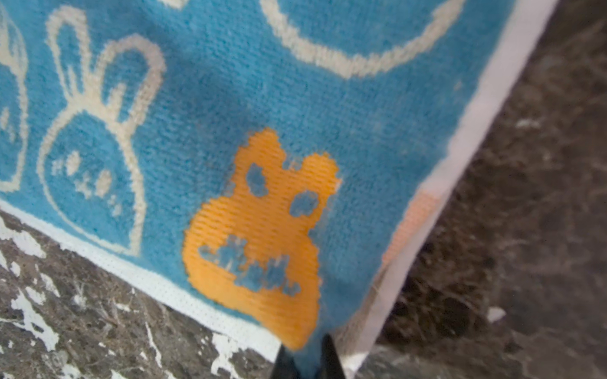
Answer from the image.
Question: So how far away from us is the spot at (317, 54) in this picture? Measure in millimetres. Answer in JSON.
Answer: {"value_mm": 70}

Question: What is the depth value of the spot at (86, 37)? Measure in millimetres. Answer in JSON.
Answer: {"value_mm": 82}

Question: Depth-wise, the spot at (233, 266) or the spot at (154, 354): which comes first? Answer in JSON.
Answer: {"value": "spot at (233, 266)"}

Question: Report the depth value at the spot at (362, 351). Measure in millimetres. Answer in JSON.
Answer: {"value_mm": 102}

Question: distance from camera to the spot at (494, 99)? Measure in millimetres. Answer in JSON.
Answer: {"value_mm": 68}

Question: Please tell me the depth of the spot at (430, 306) as seen from the camera. Measure in millimetres. Answer in JSON.
Answer: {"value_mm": 90}

Question: Straight-line distance, the spot at (494, 99) to the spot at (430, 306)? Measure in millimetres. Answer in JSON.
Answer: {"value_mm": 58}

